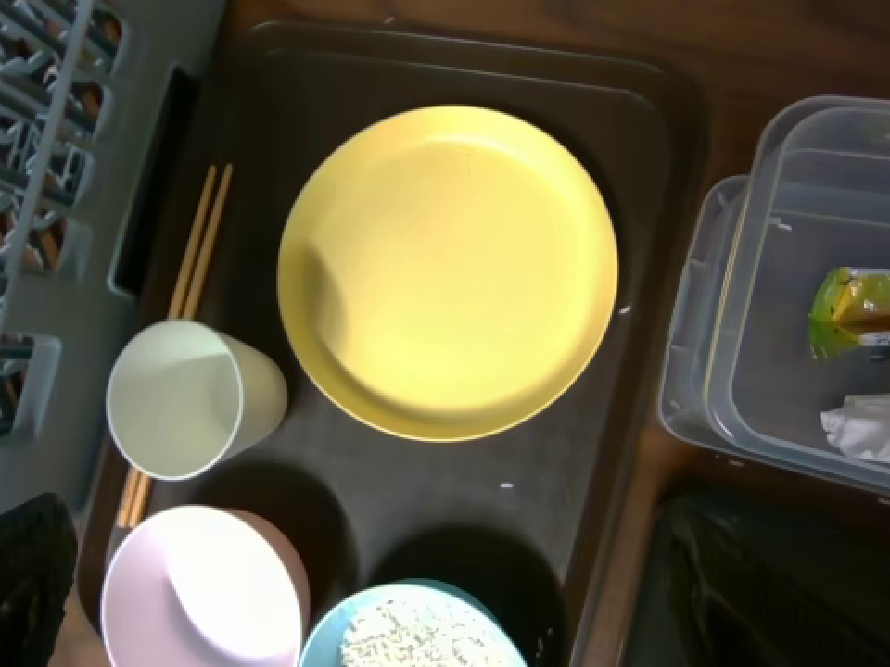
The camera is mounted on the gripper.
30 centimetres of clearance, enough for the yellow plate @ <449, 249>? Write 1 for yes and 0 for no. 1
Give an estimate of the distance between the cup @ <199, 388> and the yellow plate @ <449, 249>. 16.6 centimetres
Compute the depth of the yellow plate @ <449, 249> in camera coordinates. 34.5 centimetres
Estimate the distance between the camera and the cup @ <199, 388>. 35.2 centimetres
